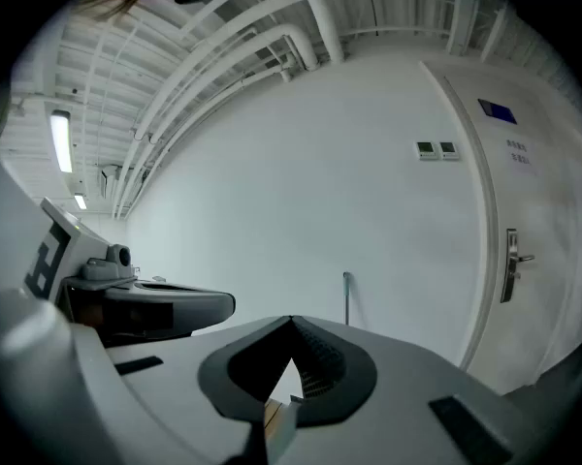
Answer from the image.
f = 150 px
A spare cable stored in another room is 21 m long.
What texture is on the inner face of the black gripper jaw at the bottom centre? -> Ridged or ribbed
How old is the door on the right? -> Can't tell from the photo
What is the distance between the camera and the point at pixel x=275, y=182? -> About 76.0 centimeters.
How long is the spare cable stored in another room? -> The spare cable is 21 m long.
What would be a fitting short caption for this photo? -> Robot's wide-angle view of a white room
